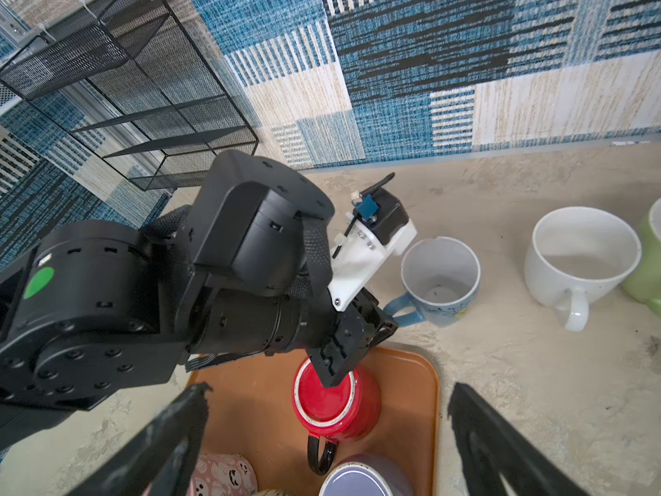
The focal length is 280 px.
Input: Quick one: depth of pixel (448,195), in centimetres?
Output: 47.9
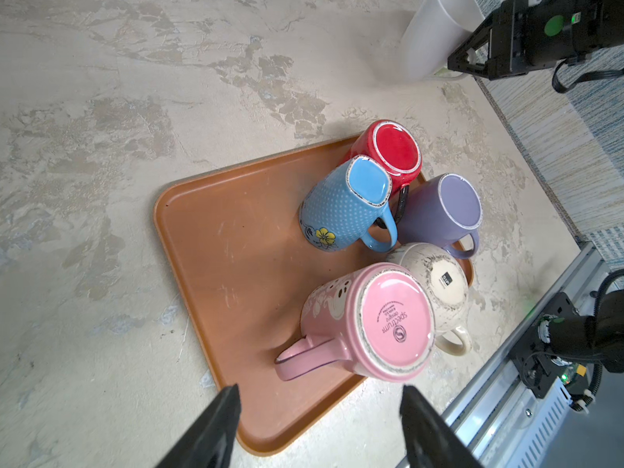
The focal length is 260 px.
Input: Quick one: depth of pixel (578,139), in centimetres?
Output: 53.2
